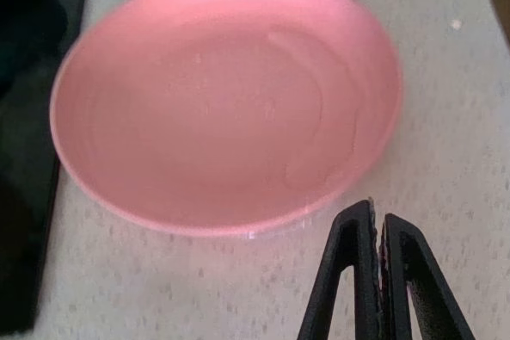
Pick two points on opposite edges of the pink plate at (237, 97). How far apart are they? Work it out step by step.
Actual size ≈ 20.5 cm
Opposite edges: (64, 167), (388, 37)
Apparent size = sqrt((388 - 64)^2 + (167 - 37)^2) = 349 px
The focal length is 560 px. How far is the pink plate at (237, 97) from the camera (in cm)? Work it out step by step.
Depth = focal length * actual size / apparent size = 560 * 20.5 / 349 = 32.9 cm
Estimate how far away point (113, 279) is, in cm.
30.0
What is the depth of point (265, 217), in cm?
29.6
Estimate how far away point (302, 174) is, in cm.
32.0
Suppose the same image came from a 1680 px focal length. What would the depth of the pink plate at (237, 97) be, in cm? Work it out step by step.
Depth = focal length * actual size / apparent size = 1680 * 20.5 / 349 = 98.7 cm
